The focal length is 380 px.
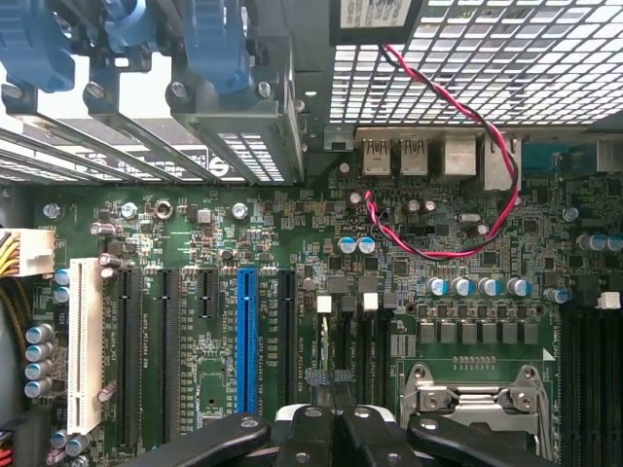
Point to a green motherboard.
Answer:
[458, 264]

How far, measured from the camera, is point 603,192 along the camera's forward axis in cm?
19.9

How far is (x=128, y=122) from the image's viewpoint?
100 mm

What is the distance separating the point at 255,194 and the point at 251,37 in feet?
0.388

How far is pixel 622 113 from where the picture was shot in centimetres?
14.9

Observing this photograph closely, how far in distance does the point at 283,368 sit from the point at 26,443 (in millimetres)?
128

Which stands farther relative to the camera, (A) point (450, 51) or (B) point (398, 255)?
(B) point (398, 255)

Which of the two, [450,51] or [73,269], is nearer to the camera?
[450,51]

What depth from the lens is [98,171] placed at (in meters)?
0.171

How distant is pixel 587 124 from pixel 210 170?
0.166m

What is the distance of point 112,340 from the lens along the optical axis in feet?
0.661

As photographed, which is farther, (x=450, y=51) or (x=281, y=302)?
(x=281, y=302)

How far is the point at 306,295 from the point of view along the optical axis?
200mm

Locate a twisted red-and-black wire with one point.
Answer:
(471, 113)

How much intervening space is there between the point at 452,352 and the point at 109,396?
6.93 inches

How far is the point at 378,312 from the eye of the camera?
0.638 feet

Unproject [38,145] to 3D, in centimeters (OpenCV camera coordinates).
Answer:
(-9.0, -3.1, 12.5)

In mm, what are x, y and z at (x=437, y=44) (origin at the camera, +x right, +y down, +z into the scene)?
(32, -50, 97)

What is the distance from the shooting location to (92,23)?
86 mm
